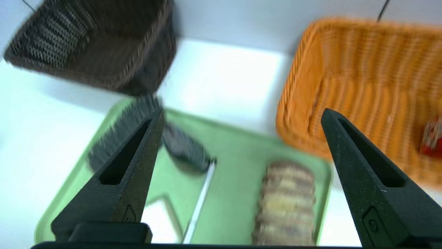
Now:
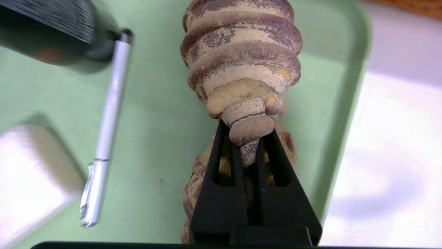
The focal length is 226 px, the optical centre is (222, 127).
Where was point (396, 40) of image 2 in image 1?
hidden
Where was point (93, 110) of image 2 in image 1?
[192, 196]
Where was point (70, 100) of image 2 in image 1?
[181, 189]
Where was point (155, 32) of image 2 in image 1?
[228, 158]
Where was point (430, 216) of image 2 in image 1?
out of view
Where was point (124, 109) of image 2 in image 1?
[208, 197]
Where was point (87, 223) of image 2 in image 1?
out of view
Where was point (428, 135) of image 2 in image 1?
hidden
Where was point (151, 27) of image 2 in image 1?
[227, 155]
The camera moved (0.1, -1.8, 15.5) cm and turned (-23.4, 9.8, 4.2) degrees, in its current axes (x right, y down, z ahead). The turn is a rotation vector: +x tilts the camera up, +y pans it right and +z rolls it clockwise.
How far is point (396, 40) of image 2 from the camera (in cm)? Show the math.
Same point in image 1: hidden, so can't triangulate
Estimated depth ≈ 17.3 cm
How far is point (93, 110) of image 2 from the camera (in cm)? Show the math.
Same point in image 1: (192, 196)
Lens distortion: small
Corrected for the turn = (192, 196) rotated by (23.4, -9.8, -4.2) degrees = (155, 106)
Shift in x = 155 − 93 = 62 px
Pixels from centre = 155 − 222 = -67 px
Depth = (focal length × move right − pixels from centre × move ahead) ÷ shift = (226 × 0.1 − (-67) × 15.5) ÷ 62 = (22.6 − (-1038.5)) ÷ 62 = 1061.1 ÷ 62 = 17.1 cm
